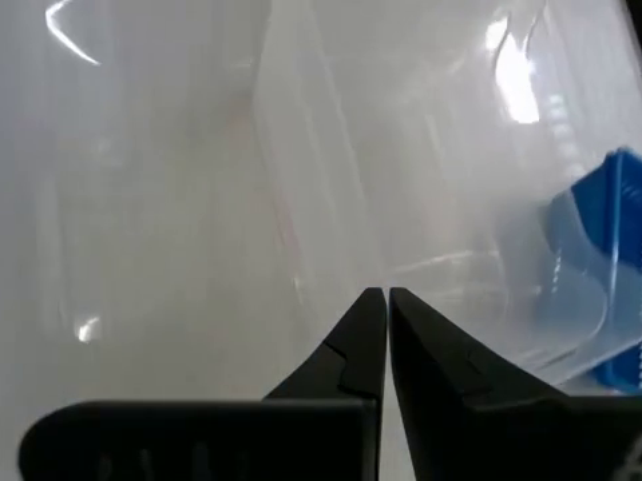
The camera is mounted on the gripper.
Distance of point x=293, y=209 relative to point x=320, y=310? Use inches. 2.3
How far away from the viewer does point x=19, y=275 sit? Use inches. 7.7
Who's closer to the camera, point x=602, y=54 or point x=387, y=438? point x=387, y=438
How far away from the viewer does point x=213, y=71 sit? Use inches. 9.8
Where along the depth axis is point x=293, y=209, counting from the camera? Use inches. 9.7
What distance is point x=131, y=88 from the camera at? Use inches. 9.1
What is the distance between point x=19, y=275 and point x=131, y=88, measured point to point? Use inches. 4.1
